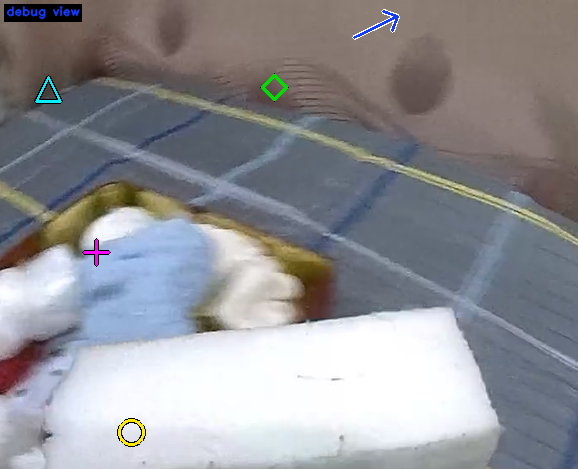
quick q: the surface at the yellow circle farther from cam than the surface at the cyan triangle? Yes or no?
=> no
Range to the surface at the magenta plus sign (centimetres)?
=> ~24.8 centimetres
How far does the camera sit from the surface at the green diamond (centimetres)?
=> ~52.9 centimetres
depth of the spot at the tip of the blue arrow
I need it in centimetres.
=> ~41.6 centimetres
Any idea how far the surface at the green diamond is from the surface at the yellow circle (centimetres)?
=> ~49.2 centimetres
